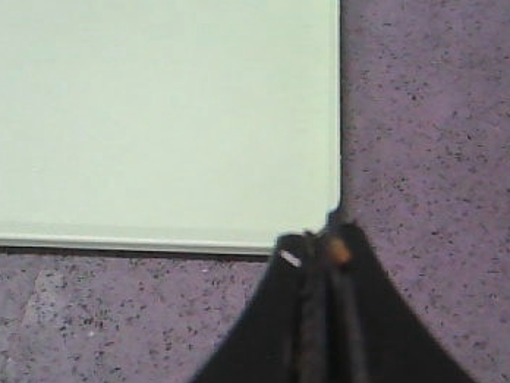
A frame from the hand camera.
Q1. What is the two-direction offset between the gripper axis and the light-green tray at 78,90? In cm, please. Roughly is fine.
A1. left by 14 and down by 8

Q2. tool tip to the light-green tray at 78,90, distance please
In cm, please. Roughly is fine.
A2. 33

